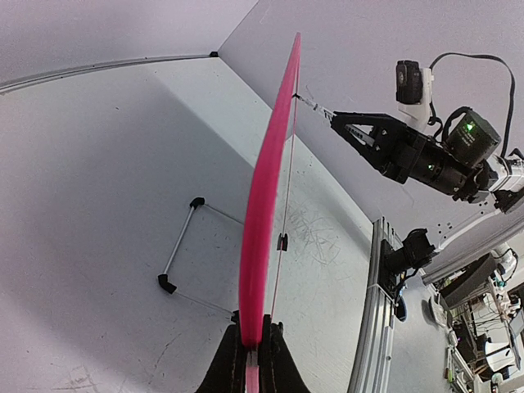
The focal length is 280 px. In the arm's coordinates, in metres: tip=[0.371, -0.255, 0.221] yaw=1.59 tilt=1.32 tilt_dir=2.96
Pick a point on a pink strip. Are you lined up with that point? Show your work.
Pink strip: pixel (257, 227)
Going straight down, the gripper lands at: (122, 371)
Offset right in the image ≈ -0.030 m (measured in the arm's xy plane; from this camera angle, the point appears right of the landing spot)
Offset up in the image ≈ 0.010 m
Image right, in the arm's axes = (cos(yaw), sin(yaw)) = (cos(1.59), sin(1.59)) = (-0.019, 1.000)
Image up, in the arm's axes = (-sin(yaw), cos(yaw)) = (-1.000, -0.019)
Move = offset right · image right + offset up · image up = -0.030 · (-0.019, 1.000) + 0.010 · (-1.000, -0.019) = (-0.009, -0.030) m
New position = tip + move = (0.371, -0.255) + (-0.009, -0.030) = (0.362, -0.285) m
Distance to move = √((-0.009)² + (-0.030)²) = 0.031 m
Lined up (within 0.02 m)? 0.031 ≥ 0.02, so no
